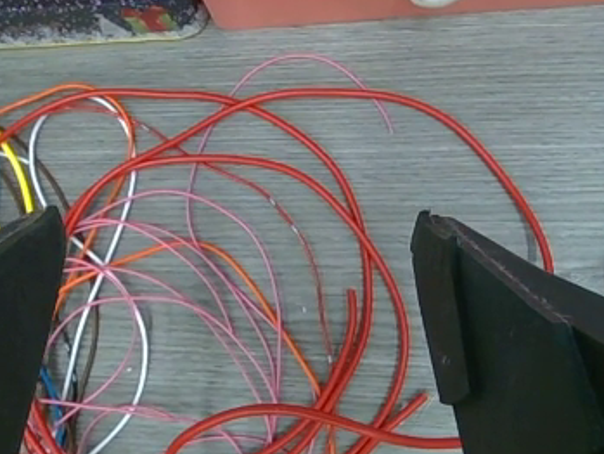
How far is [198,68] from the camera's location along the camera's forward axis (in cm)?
29.2

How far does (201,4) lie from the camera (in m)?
0.28

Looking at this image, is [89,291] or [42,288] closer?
[42,288]

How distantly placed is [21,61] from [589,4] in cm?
25.1

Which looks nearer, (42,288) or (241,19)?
(42,288)

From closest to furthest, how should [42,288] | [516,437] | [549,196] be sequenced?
1. [516,437]
2. [42,288]
3. [549,196]

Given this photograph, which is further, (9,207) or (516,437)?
(9,207)

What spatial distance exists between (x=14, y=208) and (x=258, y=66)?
0.12 metres

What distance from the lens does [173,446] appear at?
0.22m

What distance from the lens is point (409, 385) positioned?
271 millimetres

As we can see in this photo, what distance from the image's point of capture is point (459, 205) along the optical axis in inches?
10.98

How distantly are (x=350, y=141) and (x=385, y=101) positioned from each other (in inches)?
0.89

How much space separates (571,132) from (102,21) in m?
0.20

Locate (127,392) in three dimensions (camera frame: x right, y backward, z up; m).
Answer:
(-0.071, -0.277, -0.066)

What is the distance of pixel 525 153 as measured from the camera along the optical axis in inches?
11.01

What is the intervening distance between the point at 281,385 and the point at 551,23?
0.611 feet

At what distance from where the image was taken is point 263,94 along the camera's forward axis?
11.16 inches

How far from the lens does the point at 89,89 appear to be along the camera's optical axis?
291 mm

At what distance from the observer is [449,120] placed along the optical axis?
0.28 meters

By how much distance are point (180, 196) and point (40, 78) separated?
8.8 cm

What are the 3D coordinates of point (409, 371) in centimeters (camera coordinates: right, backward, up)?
(4.1, -27.2, -5.5)

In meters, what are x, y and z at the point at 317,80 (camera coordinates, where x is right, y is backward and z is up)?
(0.007, -0.289, 0.063)

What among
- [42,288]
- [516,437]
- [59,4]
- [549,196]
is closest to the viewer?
[516,437]
